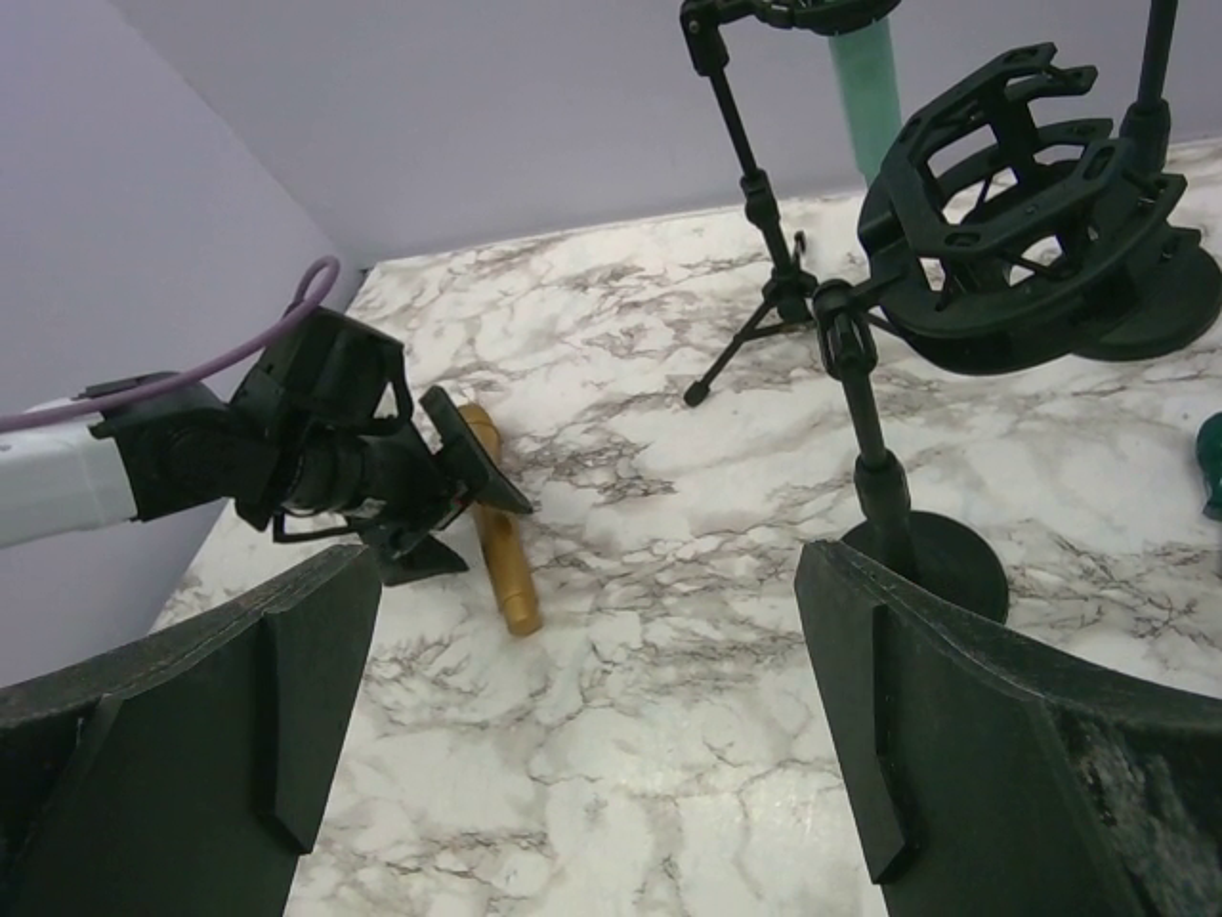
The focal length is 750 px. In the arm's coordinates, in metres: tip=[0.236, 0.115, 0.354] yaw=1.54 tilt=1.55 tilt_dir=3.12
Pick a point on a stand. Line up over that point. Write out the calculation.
Stand: at (930, 549)
Going straight down, the gripper lands at: (871, 866)
Error right in the picture ~ 0.075 m
Error up in the picture ~ 0.165 m
Picture right, in the arm's axes = (cos(yaw), sin(yaw)) = (cos(1.54), sin(1.54)) = (0.031, 1.000)
Picture up, in the arm's axes = (-sin(yaw), cos(yaw)) = (-1.000, 0.031)
Move = error right * picture right + error up * picture up = 0.075 * (0.031, 1.000) + 0.165 * (-1.000, 0.031) = (-0.163, 0.080) m
Goal = tip + move = (0.236, 0.115) + (-0.163, 0.080) = (0.073, 0.195) m
Distance to move = sqrt((-0.163)**2 + 0.080**2) = 0.182 m
Lined up already (within 0.02 m)? 0.182 >= 0.02, so no
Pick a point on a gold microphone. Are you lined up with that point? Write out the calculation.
Gold microphone: at (510, 577)
Going straight down, the gripper lands at: (871, 866)
Error right in the picture ~ -0.217 m
Error up in the picture ~ 0.210 m
Picture right, in the arm's axes = (cos(yaw), sin(yaw)) = (cos(1.54), sin(1.54)) = (0.031, 1.000)
Picture up, in the arm's axes = (-sin(yaw), cos(yaw)) = (-1.000, 0.031)
Move = error right * picture right + error up * picture up = -0.217 * (0.031, 1.000) + 0.210 * (-1.000, 0.031) = (-0.217, -0.210) m
Goal = tip + move = (0.236, 0.115) + (-0.217, -0.210) = (0.019, -0.095) m
Distance to move = sqrt((-0.217)**2 + (-0.210)**2) = 0.302 m
Lined up (within 0.02 m)? 0.302 >= 0.02, so no
